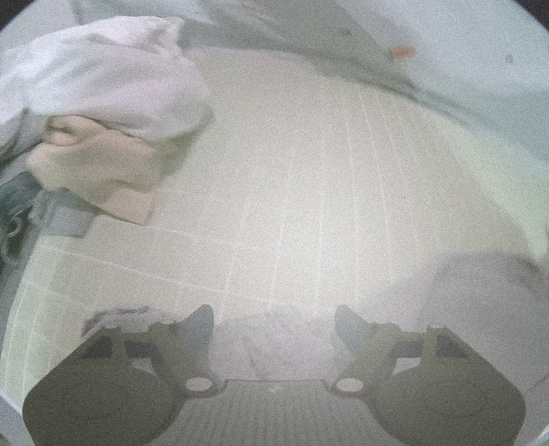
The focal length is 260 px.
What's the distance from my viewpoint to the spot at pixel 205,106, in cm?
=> about 27.4 cm
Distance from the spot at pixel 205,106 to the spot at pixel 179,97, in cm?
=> about 5.3 cm
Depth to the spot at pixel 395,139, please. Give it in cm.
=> about 34.4 cm
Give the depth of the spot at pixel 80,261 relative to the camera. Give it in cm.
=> about 19.3 cm
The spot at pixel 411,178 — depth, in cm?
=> about 30.0 cm
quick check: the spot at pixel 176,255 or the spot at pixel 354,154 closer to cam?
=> the spot at pixel 176,255
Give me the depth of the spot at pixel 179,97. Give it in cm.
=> about 22.6 cm
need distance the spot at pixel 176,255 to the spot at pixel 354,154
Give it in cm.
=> about 24.9 cm
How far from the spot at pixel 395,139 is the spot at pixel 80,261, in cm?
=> about 45.0 cm
